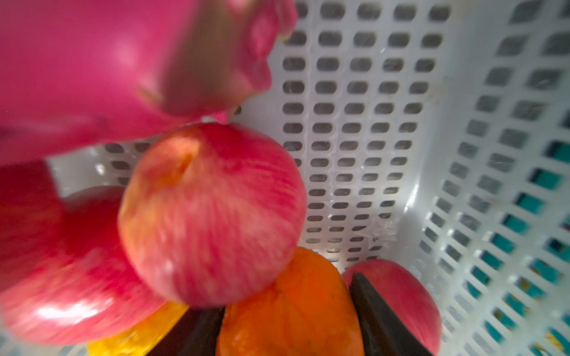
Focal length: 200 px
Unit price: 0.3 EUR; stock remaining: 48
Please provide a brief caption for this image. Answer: Gripper reaching into a container of fruit
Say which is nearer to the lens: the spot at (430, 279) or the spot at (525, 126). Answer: the spot at (525, 126)
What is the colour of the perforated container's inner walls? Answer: White or pale grey
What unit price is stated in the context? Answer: The stated unit price is 0.3 EUR.
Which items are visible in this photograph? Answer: The photograph shows several round red fruits, a bright pink object, an orange fruit, a yellow object, dark gripper fingers and a perforated basket.
